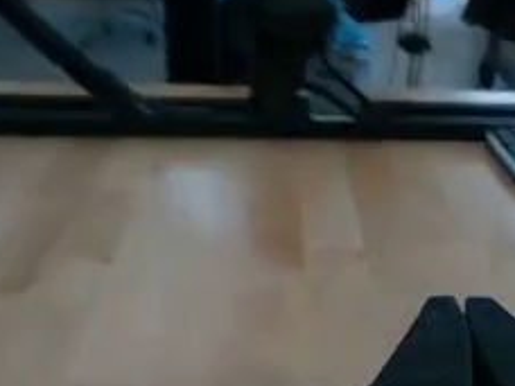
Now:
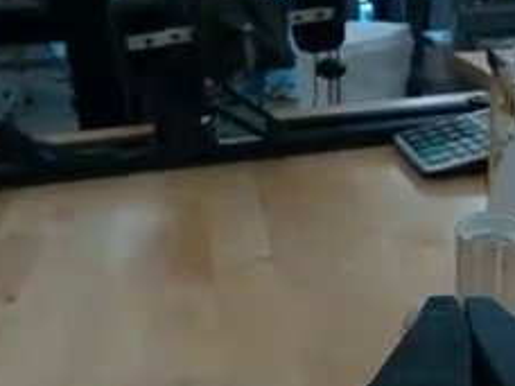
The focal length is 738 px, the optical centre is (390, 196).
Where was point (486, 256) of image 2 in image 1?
out of view
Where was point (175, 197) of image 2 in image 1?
[268, 171]
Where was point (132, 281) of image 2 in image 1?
[224, 256]
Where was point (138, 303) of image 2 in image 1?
[231, 282]
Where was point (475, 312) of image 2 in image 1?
on the gripper
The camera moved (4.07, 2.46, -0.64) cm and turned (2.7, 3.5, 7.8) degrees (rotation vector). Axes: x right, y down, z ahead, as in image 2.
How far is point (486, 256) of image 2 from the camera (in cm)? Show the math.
Match in image 1: out of view, so can't triangulate
Estimated depth ≈ 36.8 cm
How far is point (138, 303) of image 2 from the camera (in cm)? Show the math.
Match in image 1: (231, 282)
Lens distortion: small
With the camera's turn undone = (231, 282) rotated by (-2.7, -3.5, -7.8) degrees = (198, 343)
Parallax in x = 198 - 138 = 60 px
Pixels from centre = 198 - 390 = -192 px
Depth = (focal length × move right - pixels from centre × move ahead) / parallax = (738 × 4.07 - (-192) × (-0.64)) / 60 = (3003.66 - 122.88) / 60 = 2880.78 / 60 = 48.0 cm
